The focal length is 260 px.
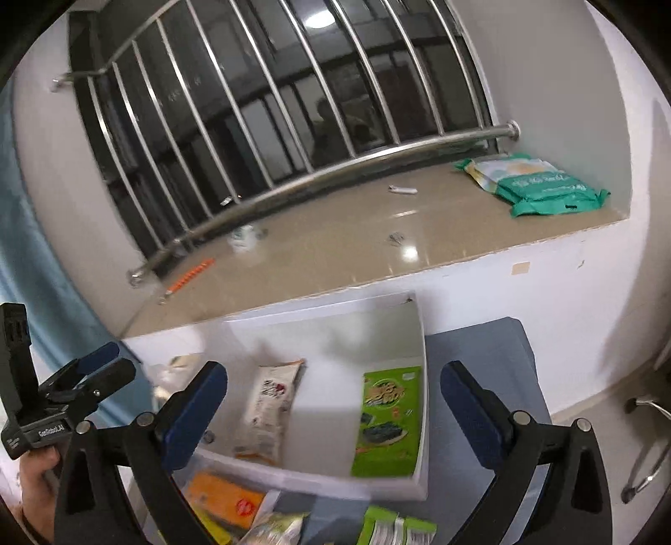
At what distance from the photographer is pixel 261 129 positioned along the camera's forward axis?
0.65m

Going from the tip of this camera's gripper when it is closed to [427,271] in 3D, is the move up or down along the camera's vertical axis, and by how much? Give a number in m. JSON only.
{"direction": "up", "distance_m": 0.060}

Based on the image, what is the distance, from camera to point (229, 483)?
254mm

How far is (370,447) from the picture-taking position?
25.1 centimetres

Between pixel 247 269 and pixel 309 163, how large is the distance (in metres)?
0.36

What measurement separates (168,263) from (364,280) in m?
0.86

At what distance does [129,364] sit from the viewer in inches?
5.65

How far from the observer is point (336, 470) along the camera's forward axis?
24.7 cm

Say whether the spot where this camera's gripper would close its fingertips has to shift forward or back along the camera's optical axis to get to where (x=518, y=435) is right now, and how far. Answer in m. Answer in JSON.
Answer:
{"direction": "back", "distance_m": 0.077}

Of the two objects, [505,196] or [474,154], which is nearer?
[505,196]

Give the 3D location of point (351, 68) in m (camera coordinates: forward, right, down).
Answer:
(0.515, 0.058, -0.612)

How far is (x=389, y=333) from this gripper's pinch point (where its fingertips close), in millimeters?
207

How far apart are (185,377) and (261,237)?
1.357ft

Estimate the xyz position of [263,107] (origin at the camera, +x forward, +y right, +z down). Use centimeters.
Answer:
(60.7, -19.8, -54.0)

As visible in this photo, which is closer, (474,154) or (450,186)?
(450,186)

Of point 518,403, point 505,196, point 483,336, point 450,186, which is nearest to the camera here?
point 518,403

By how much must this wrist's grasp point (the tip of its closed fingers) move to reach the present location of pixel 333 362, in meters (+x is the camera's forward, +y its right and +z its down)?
(0.246, 0.003, 0.071)

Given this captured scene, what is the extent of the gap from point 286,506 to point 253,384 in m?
0.21

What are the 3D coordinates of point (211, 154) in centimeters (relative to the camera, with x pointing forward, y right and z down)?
(64.4, -36.0, -41.1)

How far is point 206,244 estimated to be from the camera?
93.8 centimetres

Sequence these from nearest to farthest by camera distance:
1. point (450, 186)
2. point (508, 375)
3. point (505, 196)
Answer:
point (508, 375) < point (505, 196) < point (450, 186)

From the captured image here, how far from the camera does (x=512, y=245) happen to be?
27.5 centimetres

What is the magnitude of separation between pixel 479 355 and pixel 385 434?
165 mm

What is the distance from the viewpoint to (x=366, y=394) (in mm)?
311

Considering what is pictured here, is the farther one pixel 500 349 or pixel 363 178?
pixel 363 178

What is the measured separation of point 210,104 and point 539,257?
909mm

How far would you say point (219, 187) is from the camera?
75.0 centimetres
